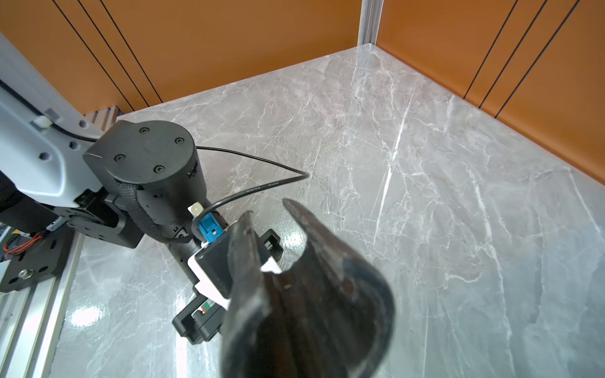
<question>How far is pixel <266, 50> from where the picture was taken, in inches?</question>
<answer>22.7 inches or so.</answer>
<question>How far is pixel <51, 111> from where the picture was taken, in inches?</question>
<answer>5.8 inches or so.</answer>
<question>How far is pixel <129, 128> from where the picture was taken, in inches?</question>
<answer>6.3 inches or so.</answer>
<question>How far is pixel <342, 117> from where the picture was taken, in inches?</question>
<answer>16.9 inches or so.</answer>
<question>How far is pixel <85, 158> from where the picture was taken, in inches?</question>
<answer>5.9 inches or so.</answer>
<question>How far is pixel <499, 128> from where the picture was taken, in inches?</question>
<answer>14.6 inches or so.</answer>
